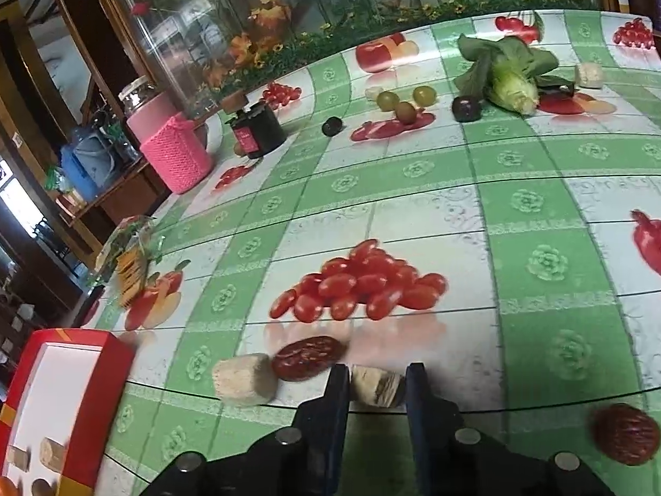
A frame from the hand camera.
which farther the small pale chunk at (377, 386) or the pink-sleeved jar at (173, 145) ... the pink-sleeved jar
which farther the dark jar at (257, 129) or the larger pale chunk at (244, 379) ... the dark jar
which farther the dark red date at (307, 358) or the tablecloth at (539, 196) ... the tablecloth
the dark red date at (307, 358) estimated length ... 3 cm
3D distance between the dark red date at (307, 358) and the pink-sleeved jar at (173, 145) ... 39 cm
